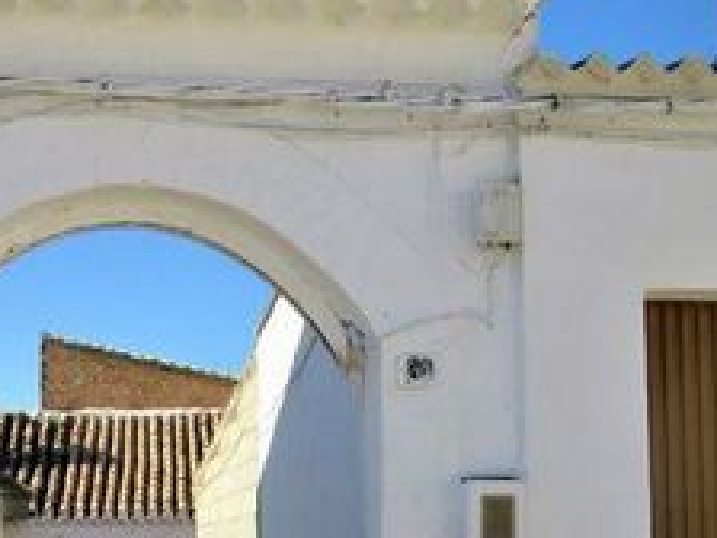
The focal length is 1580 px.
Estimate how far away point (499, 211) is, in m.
7.172
